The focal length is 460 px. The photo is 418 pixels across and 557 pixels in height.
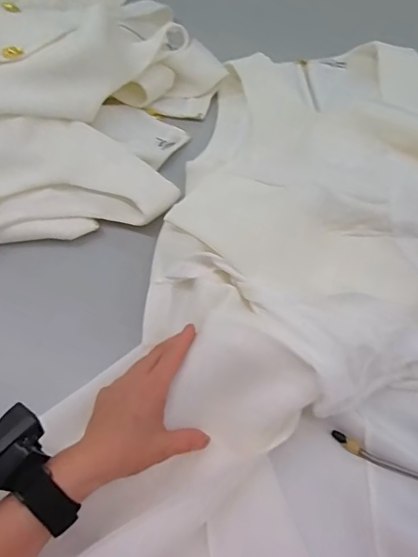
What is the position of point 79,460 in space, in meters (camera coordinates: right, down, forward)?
(-0.104, 0.144, 0.371)

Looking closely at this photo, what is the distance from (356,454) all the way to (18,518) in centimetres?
31.2

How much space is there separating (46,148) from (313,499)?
0.534 meters

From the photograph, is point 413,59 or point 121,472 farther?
point 413,59

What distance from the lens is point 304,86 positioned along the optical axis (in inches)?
28.95

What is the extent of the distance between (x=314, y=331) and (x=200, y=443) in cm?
15.9

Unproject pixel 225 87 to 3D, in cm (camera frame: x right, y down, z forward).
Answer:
(2.6, -31.6, 73.9)

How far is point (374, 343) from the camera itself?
1.517 feet

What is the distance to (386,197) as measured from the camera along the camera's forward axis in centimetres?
50.5

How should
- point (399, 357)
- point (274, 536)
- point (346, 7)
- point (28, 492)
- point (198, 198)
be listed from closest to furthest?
point (28, 492), point (274, 536), point (399, 357), point (198, 198), point (346, 7)

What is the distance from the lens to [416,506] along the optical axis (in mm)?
444

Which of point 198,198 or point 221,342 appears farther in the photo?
point 198,198

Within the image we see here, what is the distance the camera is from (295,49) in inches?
58.45

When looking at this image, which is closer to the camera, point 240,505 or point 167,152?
point 240,505

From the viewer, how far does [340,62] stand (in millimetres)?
775

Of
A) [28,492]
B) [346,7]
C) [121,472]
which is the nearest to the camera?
[28,492]

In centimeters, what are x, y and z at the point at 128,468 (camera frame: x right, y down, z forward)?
(-6.8, 15.7, 38.7)

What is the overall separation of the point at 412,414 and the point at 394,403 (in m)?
0.019

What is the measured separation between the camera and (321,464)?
0.453 metres

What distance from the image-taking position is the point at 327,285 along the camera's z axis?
0.492 meters

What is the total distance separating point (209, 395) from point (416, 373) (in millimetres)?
218

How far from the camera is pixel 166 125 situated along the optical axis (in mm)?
710

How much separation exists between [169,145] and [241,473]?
1.499 feet
